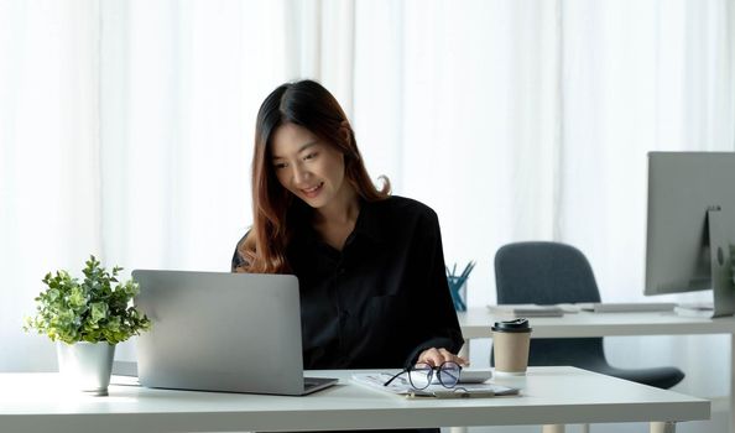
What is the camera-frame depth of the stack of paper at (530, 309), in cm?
355.3
